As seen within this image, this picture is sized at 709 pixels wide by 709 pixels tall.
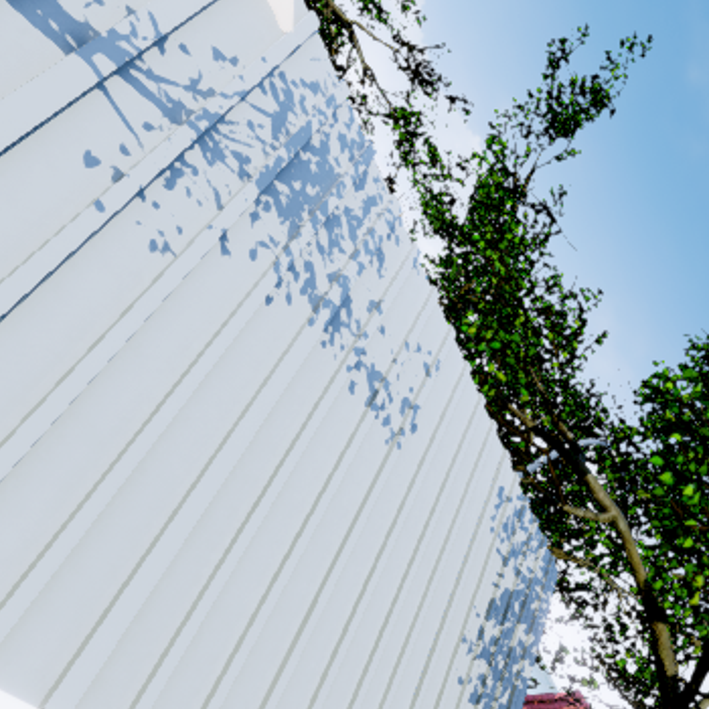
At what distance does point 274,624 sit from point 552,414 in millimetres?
8429

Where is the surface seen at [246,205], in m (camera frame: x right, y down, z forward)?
(-0.70, -0.95, 4.68)

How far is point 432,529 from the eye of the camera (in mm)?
6313

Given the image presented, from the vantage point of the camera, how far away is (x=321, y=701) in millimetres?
4764

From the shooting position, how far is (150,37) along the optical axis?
13.8ft

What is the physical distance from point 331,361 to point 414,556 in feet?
7.02

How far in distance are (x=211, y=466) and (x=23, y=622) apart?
1361 mm

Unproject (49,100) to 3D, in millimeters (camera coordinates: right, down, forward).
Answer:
(-1477, -1204, 3666)

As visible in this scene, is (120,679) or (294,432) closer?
(120,679)

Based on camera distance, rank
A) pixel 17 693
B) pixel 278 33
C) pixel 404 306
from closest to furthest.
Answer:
1. pixel 17 693
2. pixel 278 33
3. pixel 404 306

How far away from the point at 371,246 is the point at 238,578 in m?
3.01

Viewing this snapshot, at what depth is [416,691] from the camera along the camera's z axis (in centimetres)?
592

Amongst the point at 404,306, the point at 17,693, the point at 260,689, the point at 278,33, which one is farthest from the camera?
the point at 404,306

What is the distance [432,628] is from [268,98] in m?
4.93

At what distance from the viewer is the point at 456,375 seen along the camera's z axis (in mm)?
7051

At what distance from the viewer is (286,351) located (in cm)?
488

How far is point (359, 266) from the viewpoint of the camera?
5669 millimetres

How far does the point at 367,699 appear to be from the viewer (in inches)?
209

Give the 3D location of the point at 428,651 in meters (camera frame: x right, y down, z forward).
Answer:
(0.75, 3.03, 6.17)

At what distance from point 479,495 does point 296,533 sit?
3149 millimetres

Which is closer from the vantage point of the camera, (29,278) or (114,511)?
(29,278)

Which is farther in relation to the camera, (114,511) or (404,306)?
(404,306)

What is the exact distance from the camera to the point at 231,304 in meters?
4.55
